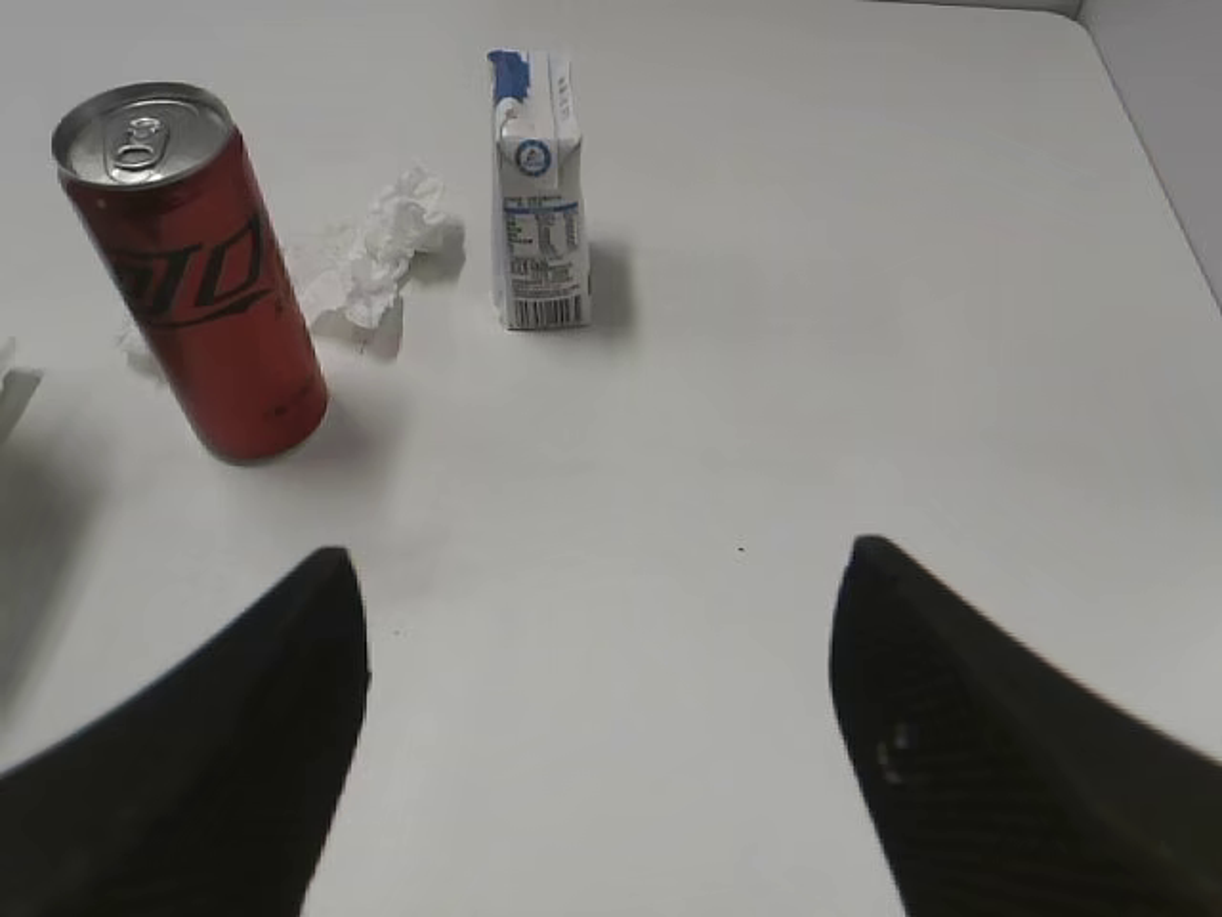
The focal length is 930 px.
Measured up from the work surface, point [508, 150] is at 9.6 cm.
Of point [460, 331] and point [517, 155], point [460, 331] is lower.
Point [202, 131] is 13.6 cm above the work surface.
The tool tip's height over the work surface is 20.1 cm.
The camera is 31.2 cm above the work surface.
